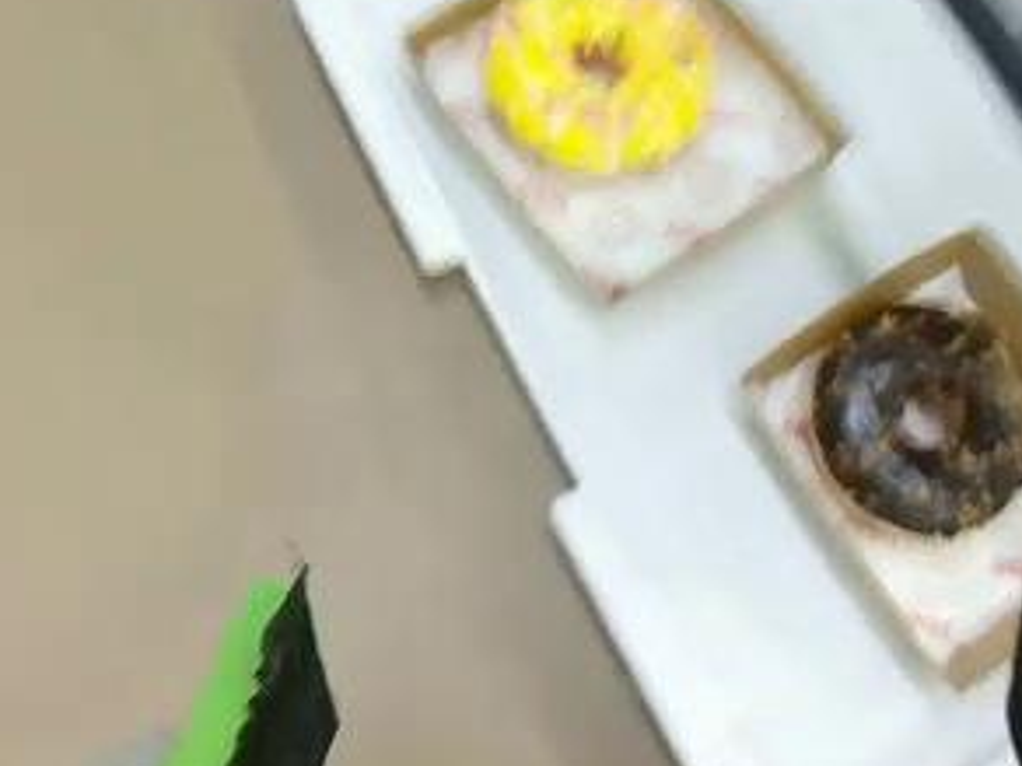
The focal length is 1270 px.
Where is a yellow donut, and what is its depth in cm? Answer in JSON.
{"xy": [596, 54], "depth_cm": 50.6}
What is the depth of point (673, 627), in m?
0.45
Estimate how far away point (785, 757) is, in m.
0.43
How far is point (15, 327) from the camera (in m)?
0.45
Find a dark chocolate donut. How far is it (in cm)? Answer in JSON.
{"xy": [925, 403], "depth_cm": 46.9}
